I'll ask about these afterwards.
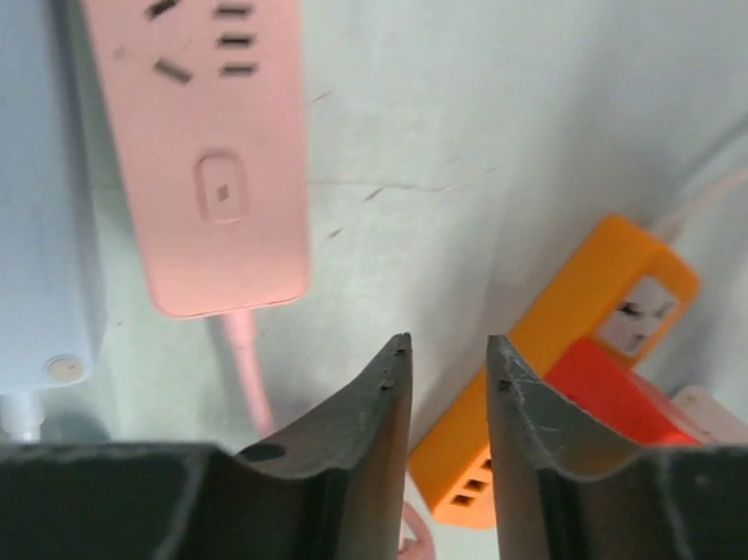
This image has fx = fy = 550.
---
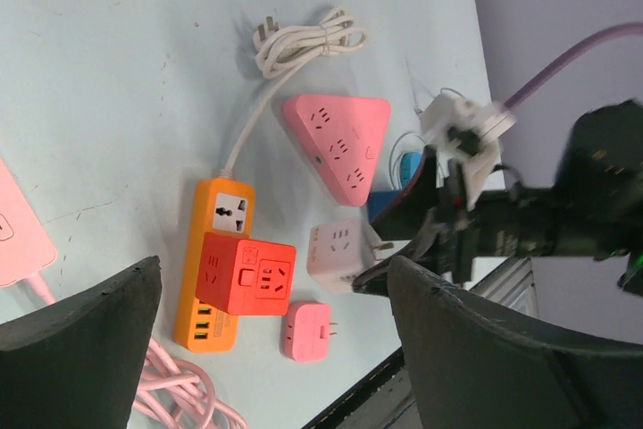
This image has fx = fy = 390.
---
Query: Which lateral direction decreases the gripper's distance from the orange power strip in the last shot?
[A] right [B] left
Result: B
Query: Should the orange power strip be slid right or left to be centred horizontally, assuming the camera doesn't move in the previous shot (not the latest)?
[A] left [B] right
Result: A
